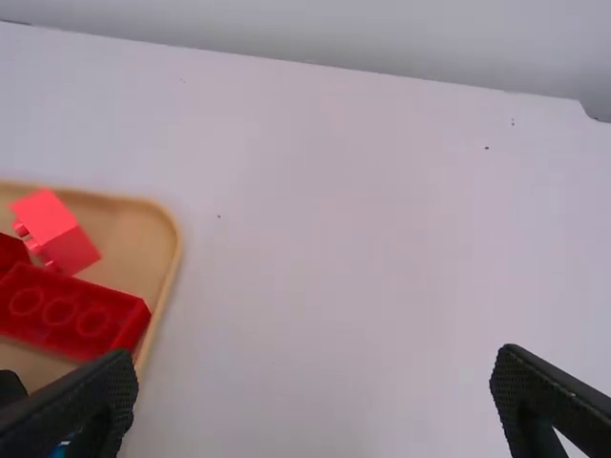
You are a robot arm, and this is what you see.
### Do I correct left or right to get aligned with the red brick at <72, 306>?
left

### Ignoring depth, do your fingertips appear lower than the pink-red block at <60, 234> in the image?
yes

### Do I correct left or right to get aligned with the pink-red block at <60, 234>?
left

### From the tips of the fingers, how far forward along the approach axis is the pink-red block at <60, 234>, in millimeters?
92

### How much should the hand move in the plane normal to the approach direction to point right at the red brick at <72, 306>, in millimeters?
left: 109 and down: 31

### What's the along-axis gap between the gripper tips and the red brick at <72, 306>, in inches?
2.5

